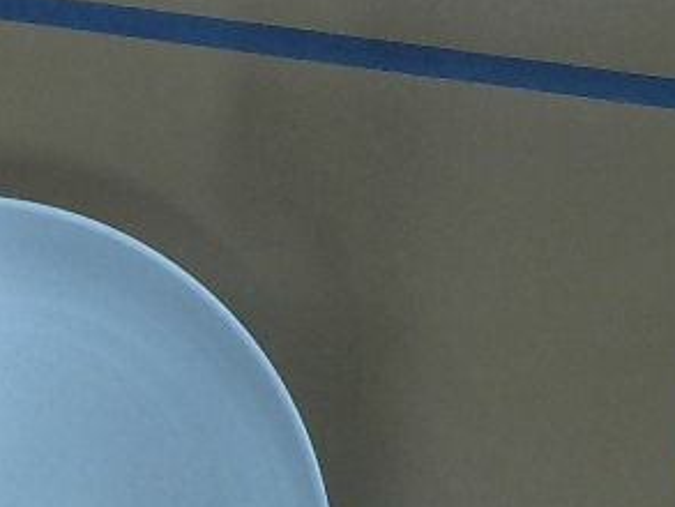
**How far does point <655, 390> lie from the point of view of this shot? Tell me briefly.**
The camera is 34.2 cm from point <655, 390>.

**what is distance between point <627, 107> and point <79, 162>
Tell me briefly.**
Just about 18.0 cm.

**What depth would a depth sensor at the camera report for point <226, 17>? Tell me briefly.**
Around 35.1 cm.

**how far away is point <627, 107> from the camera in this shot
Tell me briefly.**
It's about 34.2 cm away.

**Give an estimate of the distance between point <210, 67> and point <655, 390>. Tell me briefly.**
Roughly 17.9 cm.

